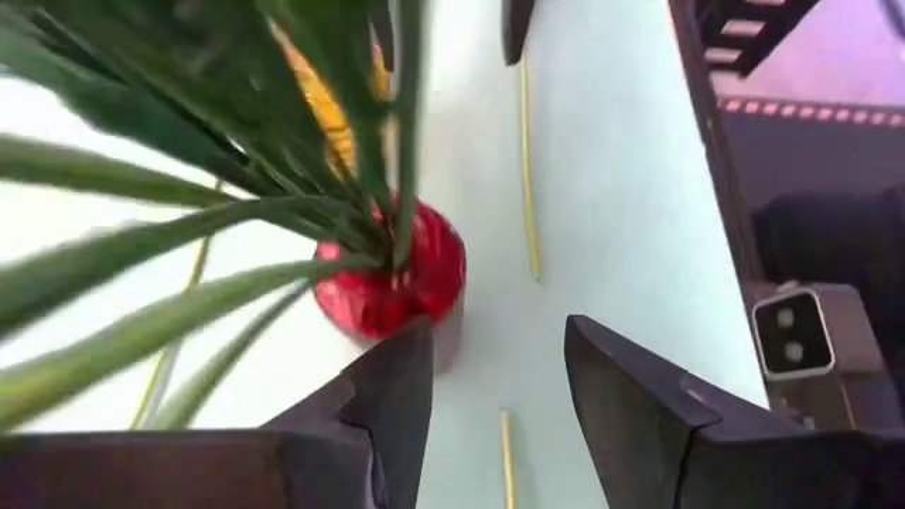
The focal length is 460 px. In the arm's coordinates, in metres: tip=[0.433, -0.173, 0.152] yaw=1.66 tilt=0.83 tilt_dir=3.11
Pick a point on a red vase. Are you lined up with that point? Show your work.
Red vase: at (393, 282)
Spot straight below the gripper: (442, 420)
Gap right in the image ≈ -0.026 m
Gap up in the image ≈ 0.025 m
Image right, in the arm's axes = (cos(yaw), sin(yaw)) = (cos(1.66), sin(1.66)) = (-0.089, 0.996)
Image up, in the arm's axes = (-sin(yaw), cos(yaw)) = (-0.996, -0.089)
Move = gap right × image right + gap up × image up = -0.026 × (-0.089, 0.996) + 0.025 × (-0.996, -0.089) = (-0.023, -0.028) m
New position = tip + move = (0.433, -0.173) + (-0.023, -0.028) = (0.410, -0.201) m
Distance to move = √((-0.023)² + (-0.028)²) = 0.036 m
Lined up (within 0.02 m)? 0.036 ≥ 0.02, so no
